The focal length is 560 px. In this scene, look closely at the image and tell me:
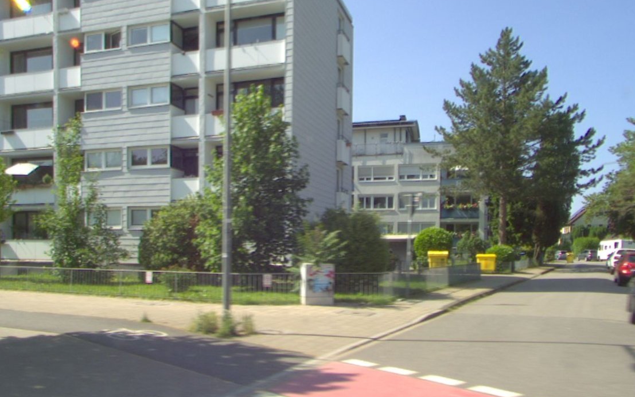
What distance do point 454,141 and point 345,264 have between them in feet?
111

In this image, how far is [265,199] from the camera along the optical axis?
17.4m

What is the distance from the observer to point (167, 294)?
15410 mm

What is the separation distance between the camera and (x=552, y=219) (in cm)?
5886

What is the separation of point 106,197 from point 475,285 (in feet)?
49.7

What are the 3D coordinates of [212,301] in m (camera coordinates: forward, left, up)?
(14.51, 2.78, -2.60)

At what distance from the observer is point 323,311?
13.0 m

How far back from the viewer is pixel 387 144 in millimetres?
57820

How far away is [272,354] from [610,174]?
134 ft

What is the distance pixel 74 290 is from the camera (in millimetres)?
16966

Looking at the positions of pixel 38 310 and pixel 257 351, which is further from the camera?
pixel 38 310

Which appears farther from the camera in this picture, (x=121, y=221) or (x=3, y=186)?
(x=121, y=221)

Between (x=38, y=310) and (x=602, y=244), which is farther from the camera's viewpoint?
(x=602, y=244)

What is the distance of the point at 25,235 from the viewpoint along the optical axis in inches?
1113

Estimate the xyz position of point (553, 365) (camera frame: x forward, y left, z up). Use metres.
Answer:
(7.38, -3.02, -2.08)

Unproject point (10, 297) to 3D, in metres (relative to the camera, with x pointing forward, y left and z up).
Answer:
(14.87, 8.58, -2.63)

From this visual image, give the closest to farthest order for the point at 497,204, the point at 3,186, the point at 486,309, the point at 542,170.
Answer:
the point at 486,309
the point at 3,186
the point at 542,170
the point at 497,204

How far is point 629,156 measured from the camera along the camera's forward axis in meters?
41.5

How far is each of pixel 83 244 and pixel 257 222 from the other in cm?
859

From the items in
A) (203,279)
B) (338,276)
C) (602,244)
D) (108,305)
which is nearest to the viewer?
(108,305)

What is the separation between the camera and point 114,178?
25677mm

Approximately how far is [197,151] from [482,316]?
54.8ft

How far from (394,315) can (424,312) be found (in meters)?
1.11
